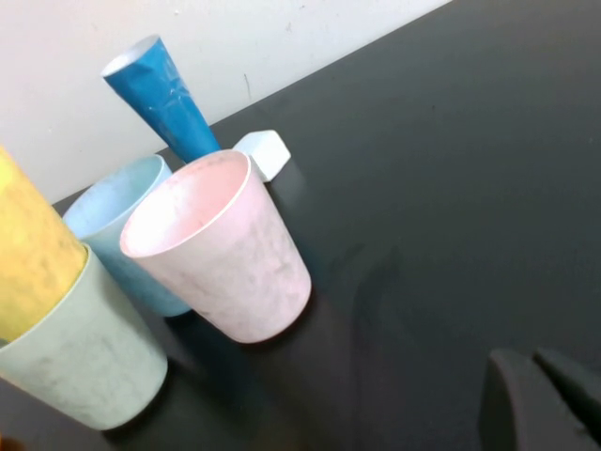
Depth reading at the table seen at (451, 169) (cm)? No need to be exact. Just the number. Answer: 28
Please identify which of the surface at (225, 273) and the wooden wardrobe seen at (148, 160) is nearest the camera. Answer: No wooden wardrobe in view
Is the surface at (366, 218) nearer the camera than the surface at (23, 15), or is it the reverse? Answer: surface at (366, 218)
